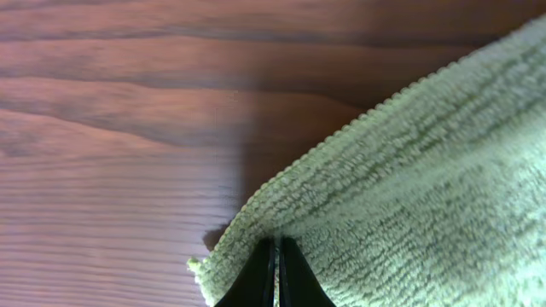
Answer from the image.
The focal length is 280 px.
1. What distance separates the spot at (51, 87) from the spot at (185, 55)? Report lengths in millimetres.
56
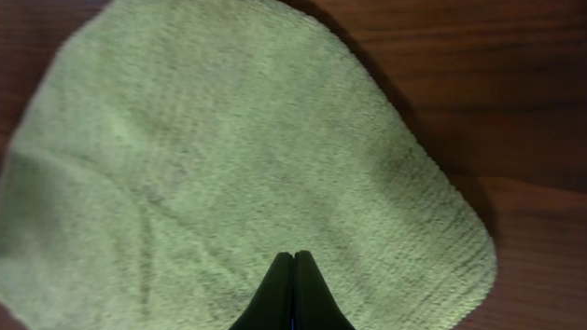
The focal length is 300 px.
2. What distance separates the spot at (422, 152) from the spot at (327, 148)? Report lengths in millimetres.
47
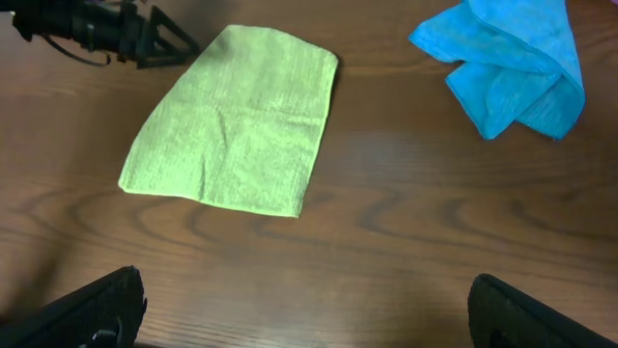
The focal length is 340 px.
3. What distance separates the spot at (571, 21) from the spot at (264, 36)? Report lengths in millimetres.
428
